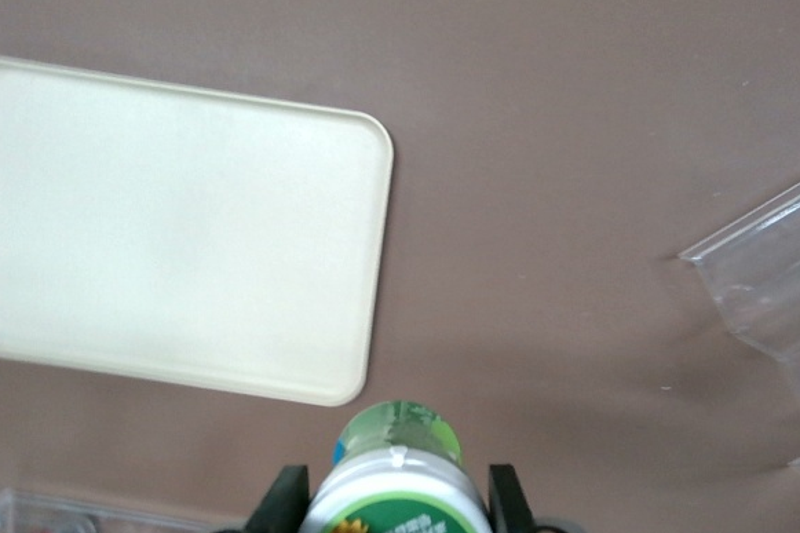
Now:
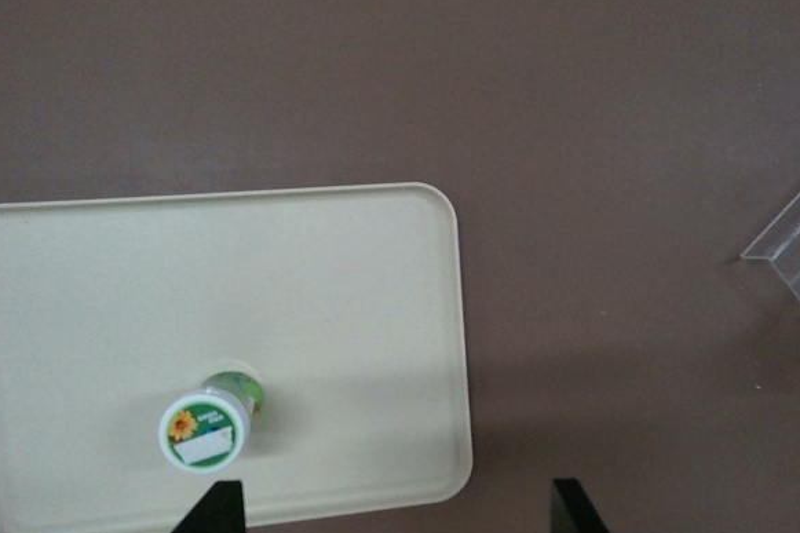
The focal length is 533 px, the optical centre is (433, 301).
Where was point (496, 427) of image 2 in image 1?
[394, 356]
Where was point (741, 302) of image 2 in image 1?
[667, 301]
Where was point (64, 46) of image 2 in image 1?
out of view
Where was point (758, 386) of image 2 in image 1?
[664, 387]
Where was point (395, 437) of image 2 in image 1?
[302, 339]
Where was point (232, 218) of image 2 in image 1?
[197, 112]
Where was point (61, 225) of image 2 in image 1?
[58, 88]
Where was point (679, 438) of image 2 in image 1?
[570, 414]
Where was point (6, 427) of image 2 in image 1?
out of view
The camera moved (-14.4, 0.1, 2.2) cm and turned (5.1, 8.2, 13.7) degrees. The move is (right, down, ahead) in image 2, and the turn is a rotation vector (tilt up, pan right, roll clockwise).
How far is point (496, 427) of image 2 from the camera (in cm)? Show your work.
Match in image 1: (394, 356)
Lens distortion: small
With the camera's turn undone = (394, 356) rotated by (-5.1, -8.2, -13.7) degrees = (336, 423)
Disparity in x = 336 − 496 = -160 px
Pixels from centre = 336 − 433 = -97 px
Depth = (focal length × move right − pixels from centre × move ahead) / disparity = (533 × (-14.4) − (-97) × 2.2) / (-160) = (-7675.2 − (-213.4)) / (-160) = -7461.8 / (-160) = 46.6 cm
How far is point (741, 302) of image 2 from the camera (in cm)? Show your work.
Match in image 1: (667, 301)
Lens distortion: small
With the camera's turn undone = (667, 301) rotated by (-5.1, -8.2, -13.7) degrees = (581, 303)
Disparity in x = 581 − 741 = -160 px
Pixels from centre = 581 − 433 = 148 px
Depth = (focal length × move right − pixels from centre × move ahead) / disparity = (533 × (-14.4) − 148 × 2.2) / (-160) = (-7675.2 − 325.6) / (-160) = -8000.8 / (-160) = 50.0 cm
